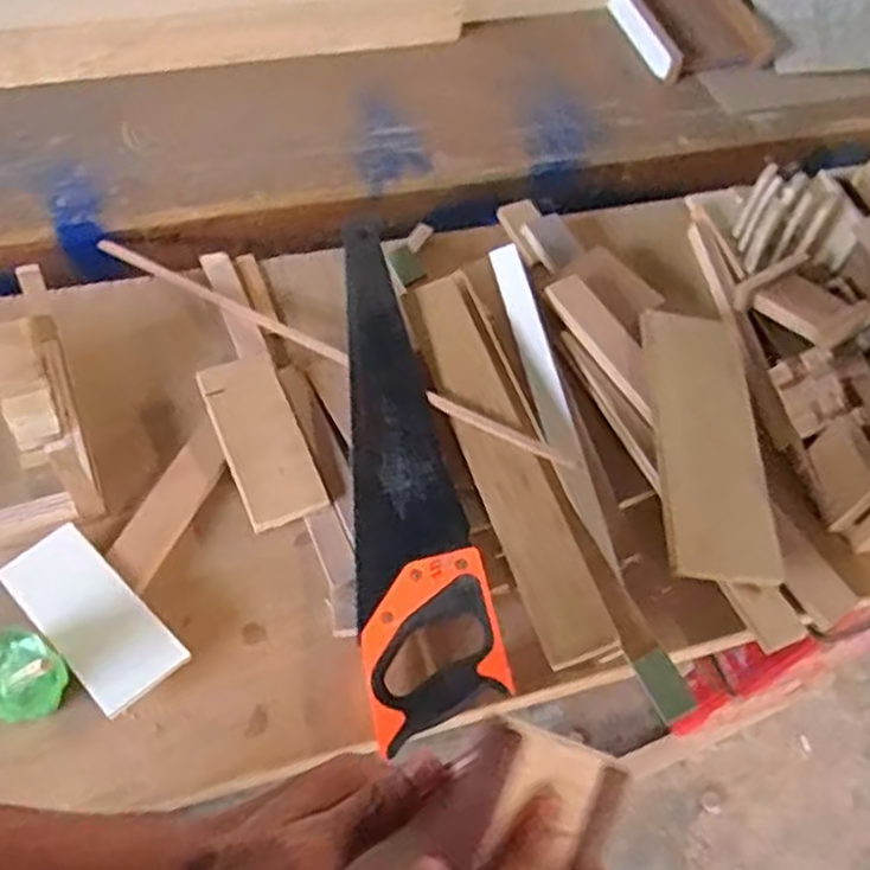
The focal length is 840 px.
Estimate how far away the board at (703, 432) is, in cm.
78.9
